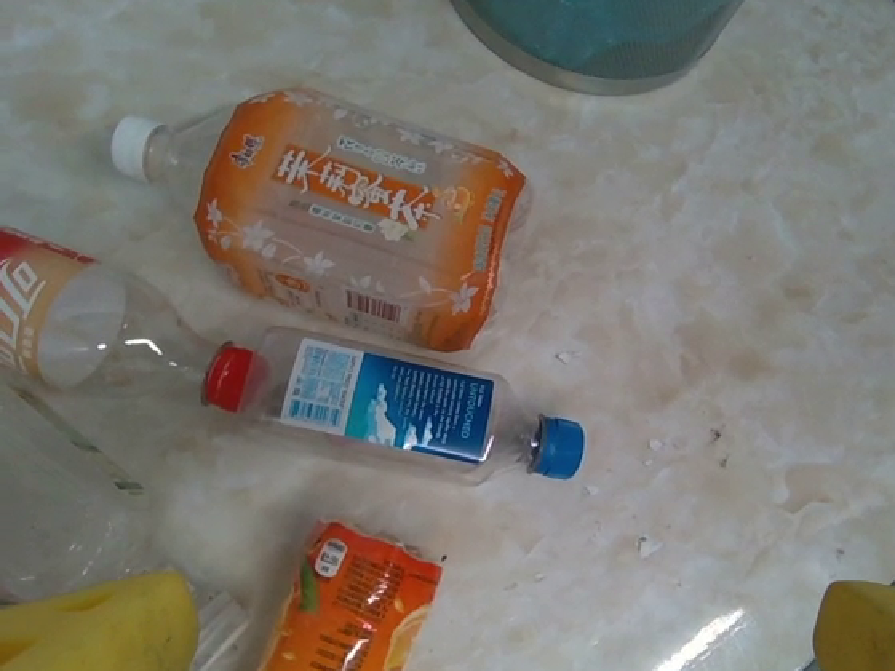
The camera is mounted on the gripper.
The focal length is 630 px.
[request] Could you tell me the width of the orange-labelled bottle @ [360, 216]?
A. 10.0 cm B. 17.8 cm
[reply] A
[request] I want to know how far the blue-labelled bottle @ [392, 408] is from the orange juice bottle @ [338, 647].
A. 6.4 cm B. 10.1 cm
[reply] B
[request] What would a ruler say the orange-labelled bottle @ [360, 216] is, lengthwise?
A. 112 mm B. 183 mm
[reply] B
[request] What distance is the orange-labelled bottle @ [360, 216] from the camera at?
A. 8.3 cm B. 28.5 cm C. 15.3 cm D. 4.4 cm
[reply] B
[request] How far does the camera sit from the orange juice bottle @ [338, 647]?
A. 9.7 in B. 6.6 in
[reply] A
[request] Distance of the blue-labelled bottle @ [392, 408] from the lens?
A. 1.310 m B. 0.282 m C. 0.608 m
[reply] B
